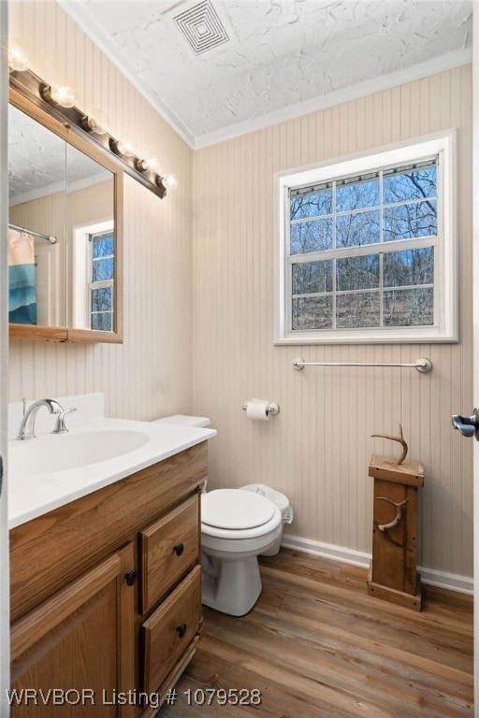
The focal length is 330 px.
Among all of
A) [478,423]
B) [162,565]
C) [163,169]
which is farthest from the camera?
[163,169]

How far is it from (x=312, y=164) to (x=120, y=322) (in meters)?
1.39

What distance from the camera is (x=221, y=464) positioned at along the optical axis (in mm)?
2145

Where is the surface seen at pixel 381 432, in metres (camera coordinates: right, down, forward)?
(0.75, 0.39, 1.77)

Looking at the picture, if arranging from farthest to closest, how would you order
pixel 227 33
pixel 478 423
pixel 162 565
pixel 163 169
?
pixel 163 169, pixel 227 33, pixel 162 565, pixel 478 423

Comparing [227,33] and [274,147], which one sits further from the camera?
[274,147]

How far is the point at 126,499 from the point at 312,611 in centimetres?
117

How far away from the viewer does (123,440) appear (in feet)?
4.11

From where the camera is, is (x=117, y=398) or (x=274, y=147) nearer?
(x=117, y=398)

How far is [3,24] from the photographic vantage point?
416 mm

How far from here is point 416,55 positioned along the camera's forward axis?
5.24 ft

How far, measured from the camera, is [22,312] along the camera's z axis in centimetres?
115

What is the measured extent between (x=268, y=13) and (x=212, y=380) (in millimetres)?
1800

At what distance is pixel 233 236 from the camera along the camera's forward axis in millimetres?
2107

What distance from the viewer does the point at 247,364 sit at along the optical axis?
2.07 metres

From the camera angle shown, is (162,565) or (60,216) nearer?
(162,565)

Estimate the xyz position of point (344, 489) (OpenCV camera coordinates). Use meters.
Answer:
(0.58, 0.72, 1.84)

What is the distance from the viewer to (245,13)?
1.41 m

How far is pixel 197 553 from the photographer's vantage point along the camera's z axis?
1.21 meters

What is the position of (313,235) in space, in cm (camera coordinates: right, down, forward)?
(46, -76, 205)

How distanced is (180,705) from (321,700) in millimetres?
465

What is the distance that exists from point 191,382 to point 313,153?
1558mm

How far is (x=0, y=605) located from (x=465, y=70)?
2.45m
